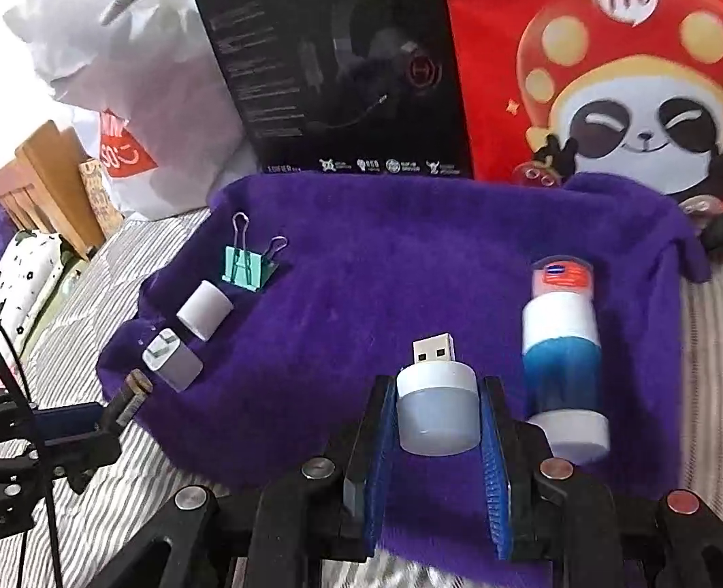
Question: Point (140, 66): more than 0.61 m from the lens or not?
Answer: No.

Question: does the camera sit more than 0.5 m from point (109, 381)
Answer: No.

Question: Please verify whether the lens is less than 0.2 m from point (468, 404).
Answer: Yes.

Question: Depth reading at point (416, 437)? Report lengths in meters. Round it.
Answer: ~0.10 m.

Question: camera distance: point (152, 507) less than point (566, 571)?
Answer: No.

Question: what is distance of point (719, 217) to the camera
Report lengths in meters. Round it.
Answer: ~0.19 m.

Question: From point (140, 66), how far is point (719, 217)? Report lengths in meters. Round it.
Answer: ~0.45 m.

